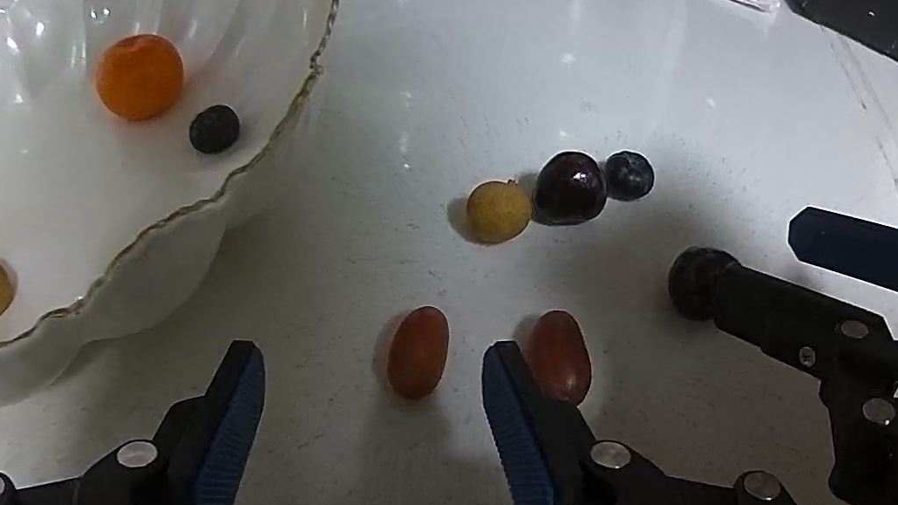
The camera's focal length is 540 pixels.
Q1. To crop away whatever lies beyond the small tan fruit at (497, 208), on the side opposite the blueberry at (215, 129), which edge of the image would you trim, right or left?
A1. right

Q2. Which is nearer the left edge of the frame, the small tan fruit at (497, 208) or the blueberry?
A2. the blueberry

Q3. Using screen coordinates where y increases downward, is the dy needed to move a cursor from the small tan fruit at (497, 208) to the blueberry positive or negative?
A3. negative

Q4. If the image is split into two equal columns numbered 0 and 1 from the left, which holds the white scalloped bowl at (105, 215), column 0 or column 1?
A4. column 0

